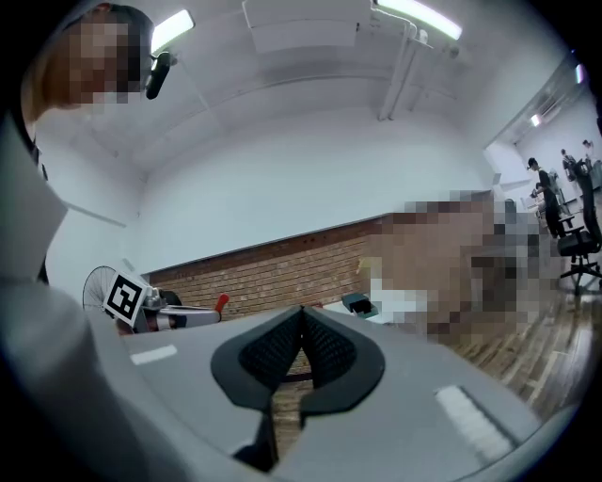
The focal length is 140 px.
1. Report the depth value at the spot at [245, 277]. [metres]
1.35 m
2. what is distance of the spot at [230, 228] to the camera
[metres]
1.31 m
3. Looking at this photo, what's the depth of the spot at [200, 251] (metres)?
1.29 m
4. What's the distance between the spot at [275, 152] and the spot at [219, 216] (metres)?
0.93 m
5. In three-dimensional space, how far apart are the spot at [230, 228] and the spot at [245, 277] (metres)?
0.51 m
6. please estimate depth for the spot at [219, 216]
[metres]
1.34 m
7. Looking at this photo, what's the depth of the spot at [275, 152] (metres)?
1.44 m
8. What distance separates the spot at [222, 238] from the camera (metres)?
1.29 m
